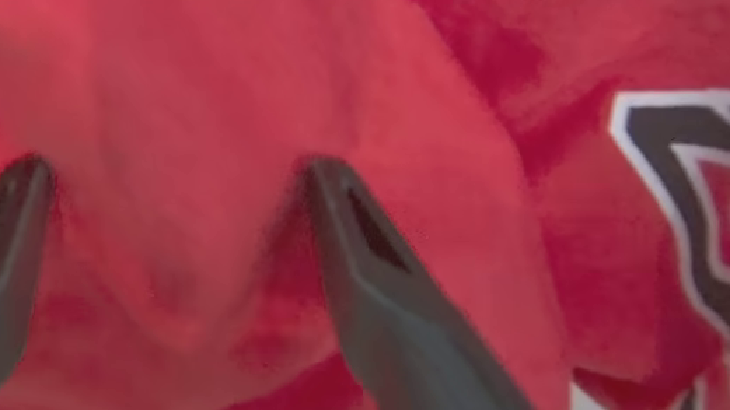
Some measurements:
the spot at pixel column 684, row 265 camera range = 0.128m
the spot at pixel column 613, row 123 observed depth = 0.124m
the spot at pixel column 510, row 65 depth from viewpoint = 0.124m
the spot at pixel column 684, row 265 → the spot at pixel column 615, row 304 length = 0.014m
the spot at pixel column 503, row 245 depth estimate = 0.125m
